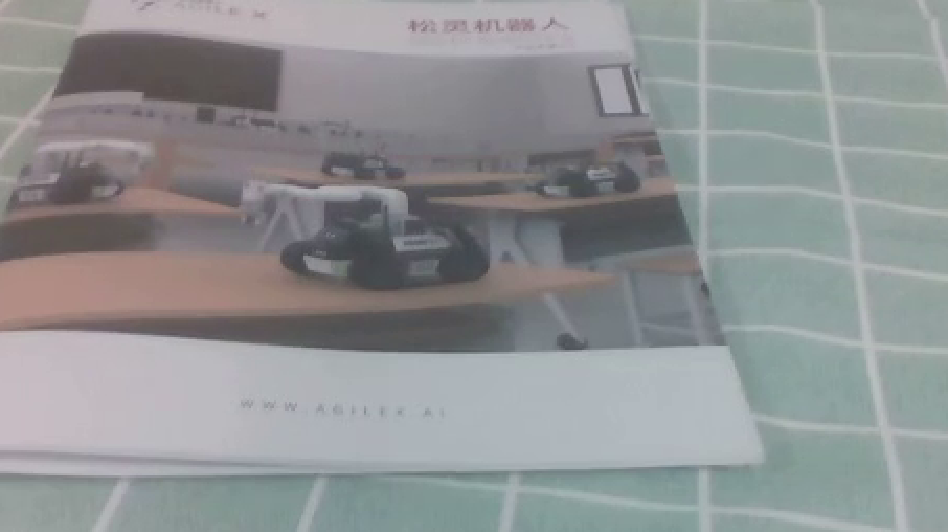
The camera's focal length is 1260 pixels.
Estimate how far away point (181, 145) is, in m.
0.44
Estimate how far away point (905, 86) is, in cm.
50.0
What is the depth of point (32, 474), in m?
0.32
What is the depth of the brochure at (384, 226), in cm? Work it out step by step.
Physical span ≈ 21.4 cm
Opposite edges: (1, 226), (685, 226)
Span in the image = 685 - 1 = 684 px
Depth = focal length * physical span / span in the image = 1260 * 21.4 / 684 = 39.4 cm
